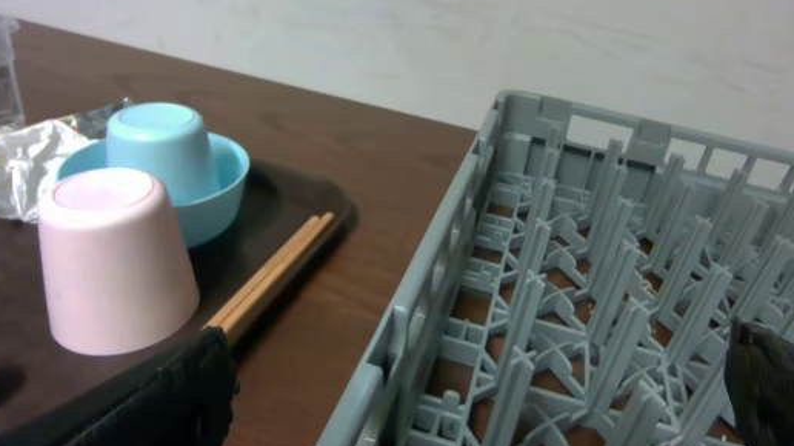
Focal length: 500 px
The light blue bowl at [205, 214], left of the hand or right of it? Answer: left
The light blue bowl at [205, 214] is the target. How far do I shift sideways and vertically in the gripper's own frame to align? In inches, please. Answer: 7.1 inches left, then 3.4 inches down
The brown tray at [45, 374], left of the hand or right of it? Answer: left
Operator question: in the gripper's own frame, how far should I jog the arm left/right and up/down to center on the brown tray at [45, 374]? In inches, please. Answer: 8.6 inches left, then 4.8 inches down
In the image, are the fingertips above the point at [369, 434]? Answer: yes
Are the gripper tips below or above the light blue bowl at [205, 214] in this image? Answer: below
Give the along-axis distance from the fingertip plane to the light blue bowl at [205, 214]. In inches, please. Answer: about 8.9 inches
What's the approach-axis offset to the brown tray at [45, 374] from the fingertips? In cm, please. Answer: about 11.8 centimeters
